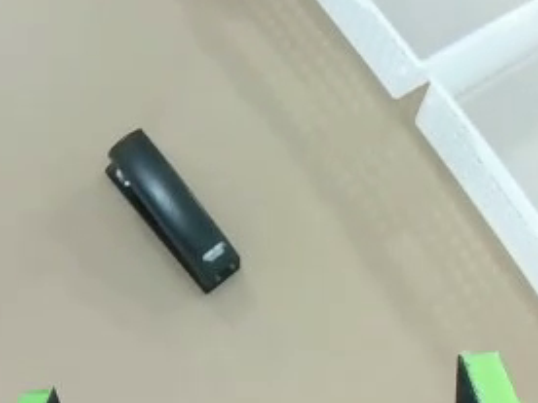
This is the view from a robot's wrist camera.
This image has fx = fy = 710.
1. What width must the gripper clear to close on the black stapler (mm)?
34 mm
2. Tell me how far into the scene the counter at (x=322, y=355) sits, measured from the camera. (Unit: mm)
479 mm
3. Before I go further, how long is the black stapler (mm)?
116 mm
